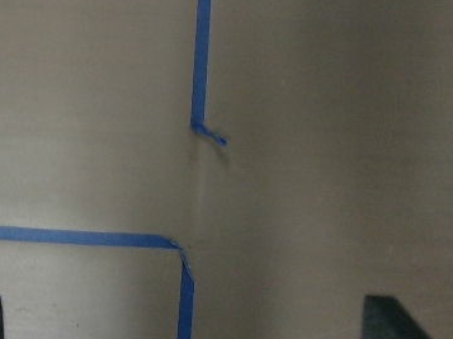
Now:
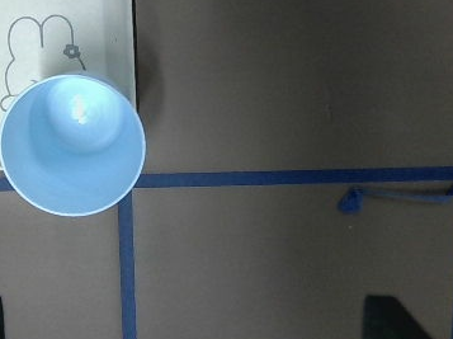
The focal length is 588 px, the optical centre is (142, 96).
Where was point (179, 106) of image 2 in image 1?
out of view
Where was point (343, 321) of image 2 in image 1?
out of view
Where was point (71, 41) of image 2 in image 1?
out of view
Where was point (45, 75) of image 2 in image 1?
out of view
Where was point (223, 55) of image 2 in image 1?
out of view
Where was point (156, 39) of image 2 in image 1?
out of view
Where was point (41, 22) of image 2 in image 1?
out of view
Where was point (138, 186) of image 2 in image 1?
out of view
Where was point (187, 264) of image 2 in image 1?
out of view
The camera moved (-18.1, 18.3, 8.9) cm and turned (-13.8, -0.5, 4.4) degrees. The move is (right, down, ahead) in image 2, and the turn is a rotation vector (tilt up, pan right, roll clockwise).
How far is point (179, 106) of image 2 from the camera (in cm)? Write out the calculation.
In image 1: out of view, so can't triangulate
Depth by eye ≈ 39.2 cm
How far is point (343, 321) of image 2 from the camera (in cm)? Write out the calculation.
In image 1: out of view, so can't triangulate
Depth by eye ≈ 42.4 cm
